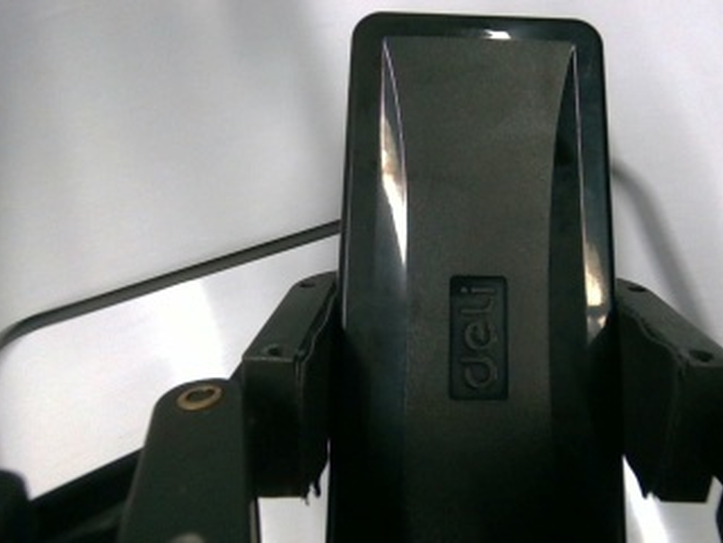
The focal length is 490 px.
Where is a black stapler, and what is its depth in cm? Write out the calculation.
Pixel: (475, 281)
Edges: (340, 278), (611, 278)
Apparent size = 611 - 340 = 271 px
Physical size ~ 4.4 cm
Distance from the camera = focal length * physical size / apparent size = 490 * 4.4 / 271 = 8.0 cm
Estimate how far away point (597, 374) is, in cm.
7.7
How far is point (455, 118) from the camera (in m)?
0.083
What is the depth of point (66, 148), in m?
0.122
